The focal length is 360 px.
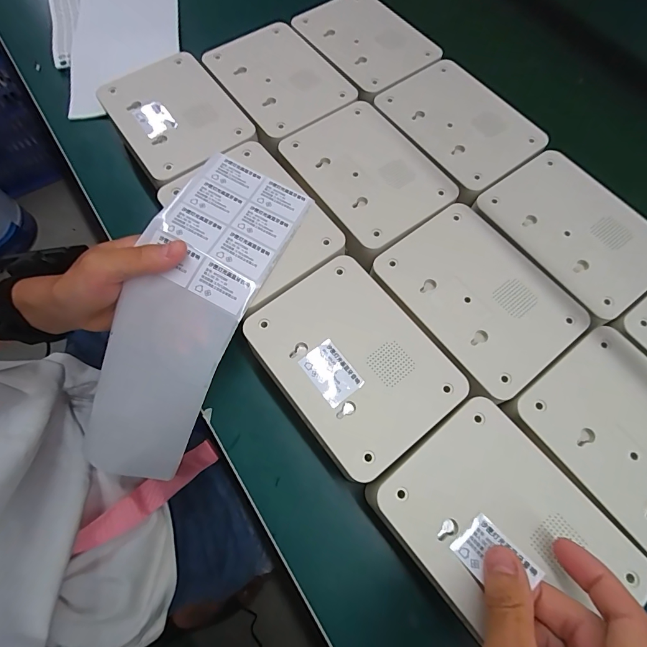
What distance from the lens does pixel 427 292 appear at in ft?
0.904

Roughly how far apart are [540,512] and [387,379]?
4.75 inches

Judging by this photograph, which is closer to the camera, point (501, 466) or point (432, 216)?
point (501, 466)

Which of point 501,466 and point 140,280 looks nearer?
point 501,466

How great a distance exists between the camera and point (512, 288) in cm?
27.6

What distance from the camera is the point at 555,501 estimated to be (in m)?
0.223

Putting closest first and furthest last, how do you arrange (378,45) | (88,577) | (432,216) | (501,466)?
(501,466) → (432,216) → (88,577) → (378,45)

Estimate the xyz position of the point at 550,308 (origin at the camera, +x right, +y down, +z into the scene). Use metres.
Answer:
(0.170, -0.011, 0.271)

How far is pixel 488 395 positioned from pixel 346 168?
21.6 cm

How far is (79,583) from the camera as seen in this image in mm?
332

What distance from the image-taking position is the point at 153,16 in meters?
0.497

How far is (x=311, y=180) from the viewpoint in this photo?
30.9 cm

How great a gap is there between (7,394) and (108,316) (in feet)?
0.484

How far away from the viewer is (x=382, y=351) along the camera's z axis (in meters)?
0.257

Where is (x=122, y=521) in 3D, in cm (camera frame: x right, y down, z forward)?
(-19.8, 19.5, 35.9)

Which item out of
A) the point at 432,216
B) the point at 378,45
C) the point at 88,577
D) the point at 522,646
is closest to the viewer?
the point at 522,646

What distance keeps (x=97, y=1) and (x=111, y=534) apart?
684 mm

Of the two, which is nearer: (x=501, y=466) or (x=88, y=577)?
(x=501, y=466)

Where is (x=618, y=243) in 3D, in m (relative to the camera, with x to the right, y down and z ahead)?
(0.235, -0.064, 0.289)

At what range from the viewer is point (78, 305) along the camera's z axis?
26.8cm

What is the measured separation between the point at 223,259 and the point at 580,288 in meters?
0.270

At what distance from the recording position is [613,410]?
9.59 inches
